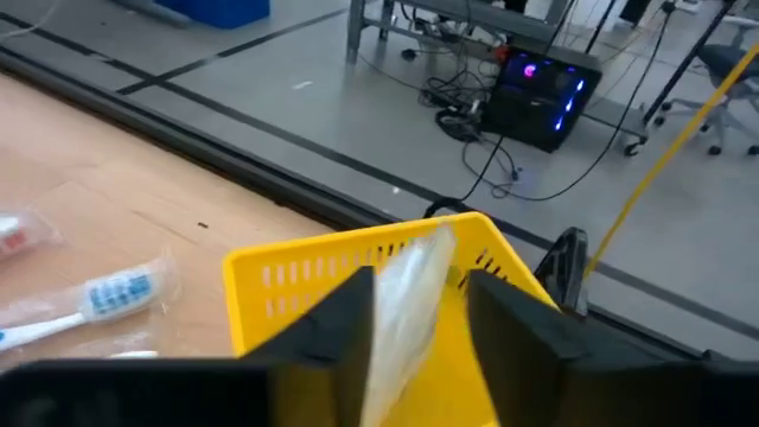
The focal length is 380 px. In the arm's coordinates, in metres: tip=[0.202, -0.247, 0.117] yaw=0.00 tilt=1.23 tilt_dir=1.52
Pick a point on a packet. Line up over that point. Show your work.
Packet: at (403, 301)
Where the gripper would land: (406, 319)
Offset right in the image ≈ -0.001 m
Offset up in the image ≈ 0.005 m
Image right, in the arm's axes = (cos(yaw), sin(yaw)) = (cos(0.00), sin(0.00)) = (1.000, 0.000)
Image up, in the arm's axes = (-sin(yaw), cos(yaw)) = (0.000, 1.000)
Move = offset right × image right + offset up × image up = -0.001 × (1.000, 0.000) + 0.005 × (0.000, 1.000) = (-0.001, 0.005) m
Goal = tip + move = (0.202, -0.247) + (-0.001, 0.005) = (0.201, -0.242) m
Length of the move = √((-0.001)² + 0.005²) = 0.005 m
Already lined up (within 0.02 m)? 0.005 < 0.02, so yes
